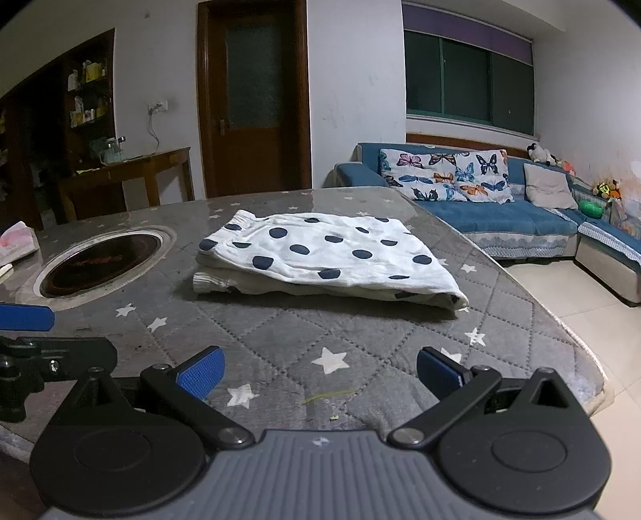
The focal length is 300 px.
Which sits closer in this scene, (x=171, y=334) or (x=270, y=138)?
(x=171, y=334)

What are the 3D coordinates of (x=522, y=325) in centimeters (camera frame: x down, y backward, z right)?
(4.4, -22.5, 18.6)

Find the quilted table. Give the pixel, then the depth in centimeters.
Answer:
(280,340), 22.7 centimeters

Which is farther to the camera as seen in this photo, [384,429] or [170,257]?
[170,257]

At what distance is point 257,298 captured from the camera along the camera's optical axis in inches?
11.11

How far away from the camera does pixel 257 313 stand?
0.26 m

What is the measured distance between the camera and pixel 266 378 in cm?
19.2

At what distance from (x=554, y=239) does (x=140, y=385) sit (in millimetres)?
2399

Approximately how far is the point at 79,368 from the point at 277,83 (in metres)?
2.61

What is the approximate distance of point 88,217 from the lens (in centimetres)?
219.9

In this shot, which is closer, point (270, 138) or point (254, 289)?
point (254, 289)

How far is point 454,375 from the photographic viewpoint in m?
0.10

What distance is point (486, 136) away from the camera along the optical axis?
248.6cm

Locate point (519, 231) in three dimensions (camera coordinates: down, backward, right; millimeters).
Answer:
(-303, -1624, 1309)

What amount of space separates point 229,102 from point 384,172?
143.8 cm

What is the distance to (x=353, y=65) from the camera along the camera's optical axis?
185.4 cm

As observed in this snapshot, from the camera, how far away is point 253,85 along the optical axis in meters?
2.08

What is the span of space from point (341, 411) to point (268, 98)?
101.34 inches
